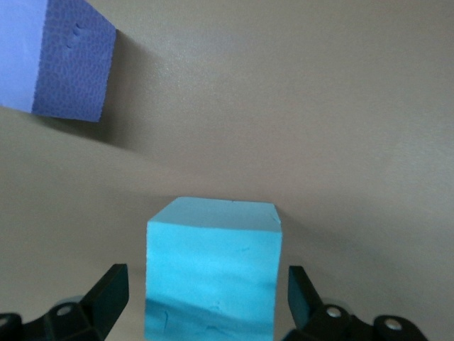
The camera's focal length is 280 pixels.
In gripper coordinates, the vertical delta from the gripper's pointing axis to the block at (213, 250) is 2.9 cm up.
The horizontal offset in the image from the tool tip to the block at (213, 250) is 0.4 cm right.
